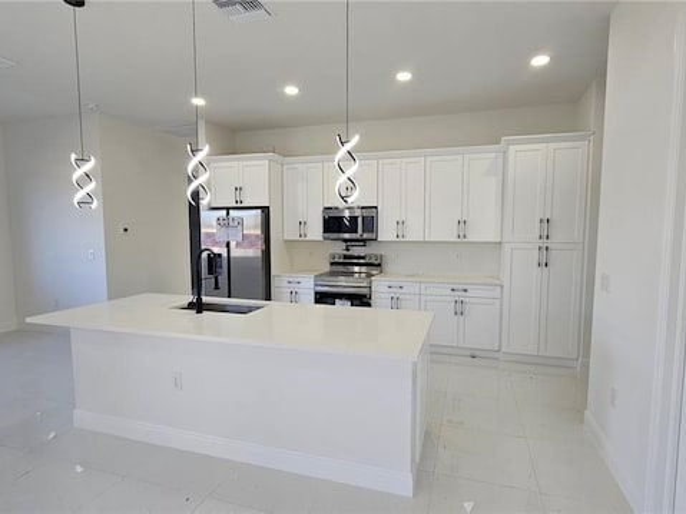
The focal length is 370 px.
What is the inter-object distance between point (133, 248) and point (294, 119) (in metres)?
2.91

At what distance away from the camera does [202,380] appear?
96.6 inches

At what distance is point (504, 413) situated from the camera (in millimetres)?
2937

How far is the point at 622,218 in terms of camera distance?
7.12 feet

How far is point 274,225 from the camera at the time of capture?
491cm

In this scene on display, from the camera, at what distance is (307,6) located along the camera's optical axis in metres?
2.46

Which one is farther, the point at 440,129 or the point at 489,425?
the point at 440,129

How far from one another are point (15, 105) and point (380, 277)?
4.77 metres

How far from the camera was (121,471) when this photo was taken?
7.60 feet

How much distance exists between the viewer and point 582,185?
3681 millimetres

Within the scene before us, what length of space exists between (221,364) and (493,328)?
2975mm

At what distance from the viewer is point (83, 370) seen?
9.22 ft

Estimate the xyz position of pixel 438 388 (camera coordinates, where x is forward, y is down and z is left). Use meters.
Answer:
(3.41, 1.22, -0.89)

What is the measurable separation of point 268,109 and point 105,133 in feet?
7.15

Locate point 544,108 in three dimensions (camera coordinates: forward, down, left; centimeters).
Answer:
(430, -175, -238)

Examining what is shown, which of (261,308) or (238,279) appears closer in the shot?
(261,308)

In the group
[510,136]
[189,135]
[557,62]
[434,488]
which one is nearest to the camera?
[434,488]

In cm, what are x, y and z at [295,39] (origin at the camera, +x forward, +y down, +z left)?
(288, -168, 36)

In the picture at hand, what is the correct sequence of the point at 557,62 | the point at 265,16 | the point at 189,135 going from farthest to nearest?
the point at 189,135 > the point at 557,62 > the point at 265,16

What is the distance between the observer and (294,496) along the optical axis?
81.4 inches

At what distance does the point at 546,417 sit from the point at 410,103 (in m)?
3.43

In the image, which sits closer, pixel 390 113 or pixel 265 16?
pixel 265 16

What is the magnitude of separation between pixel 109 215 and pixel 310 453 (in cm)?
432
